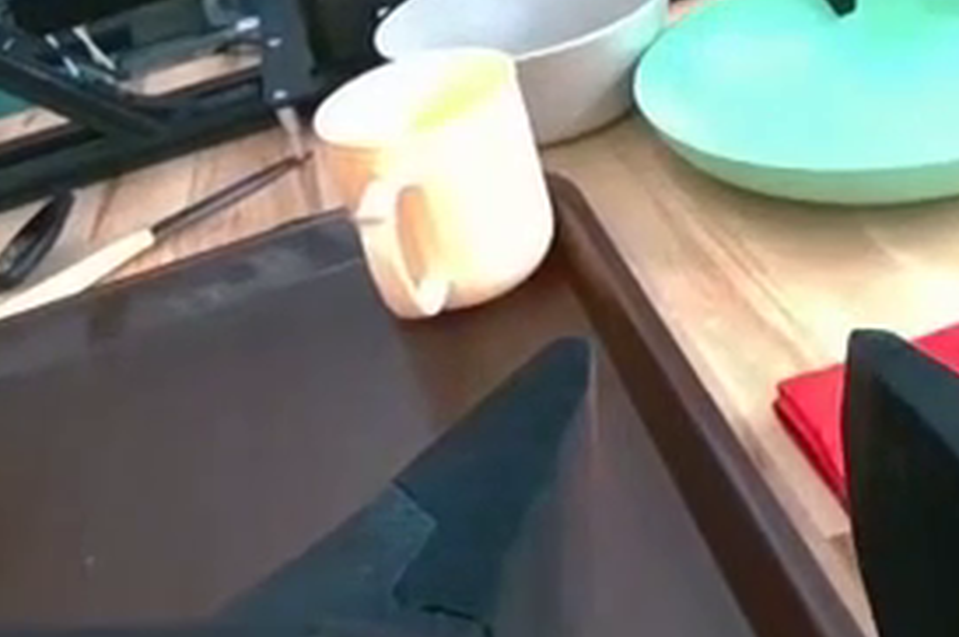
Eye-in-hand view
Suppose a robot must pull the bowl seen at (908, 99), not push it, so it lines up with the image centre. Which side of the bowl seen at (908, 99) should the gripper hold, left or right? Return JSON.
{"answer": "left"}
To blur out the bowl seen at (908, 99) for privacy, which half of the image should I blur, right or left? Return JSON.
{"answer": "right"}
